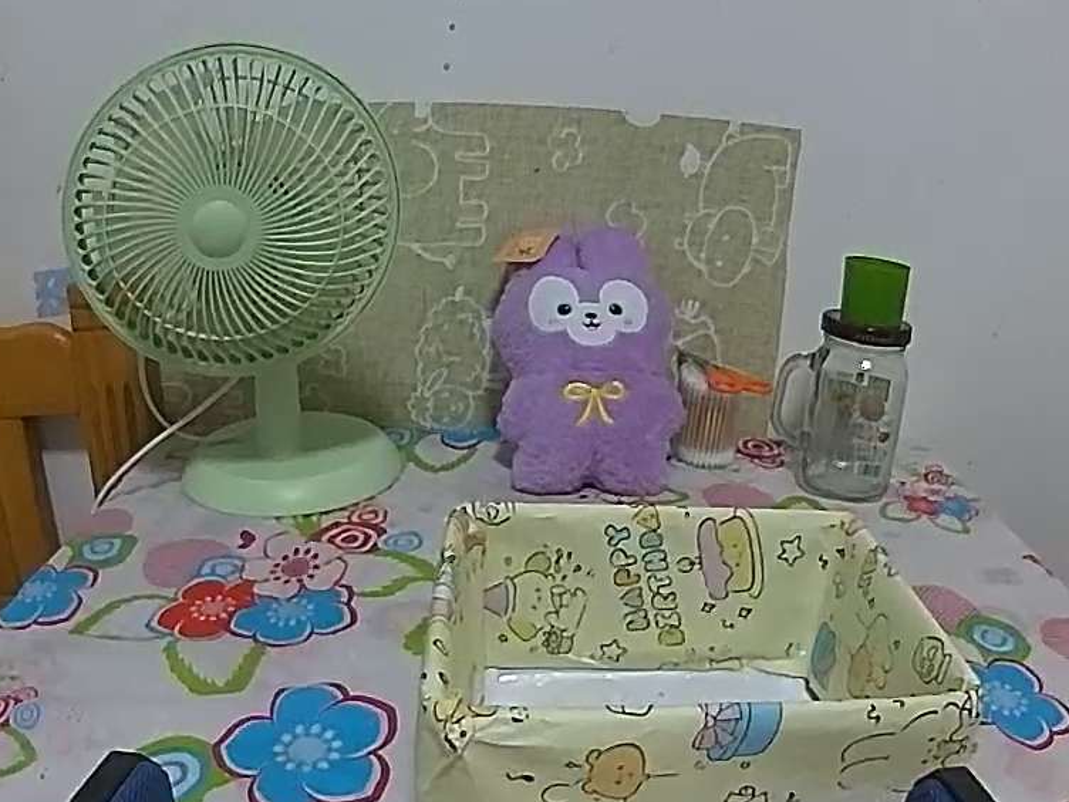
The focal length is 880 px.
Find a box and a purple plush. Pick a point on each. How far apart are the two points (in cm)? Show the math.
Box: at (717, 597), depth ≈ 41.4 cm
Purple plush: at (582, 329), depth ≈ 64.3 cm
Gap across the image ≈ 18.4 cm
Depth gap = 64.3 − 41.4 = 22.9 cm
Straight-line distance = √(gap across the image² + depth gap²) = √(18.4² + 22.9²) = 29.4 cm
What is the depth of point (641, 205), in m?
0.703
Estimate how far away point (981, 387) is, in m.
0.776
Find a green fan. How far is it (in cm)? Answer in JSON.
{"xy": [235, 181], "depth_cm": 46.5}
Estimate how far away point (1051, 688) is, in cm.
43.3
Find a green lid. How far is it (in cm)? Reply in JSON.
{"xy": [874, 283], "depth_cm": 60.2}
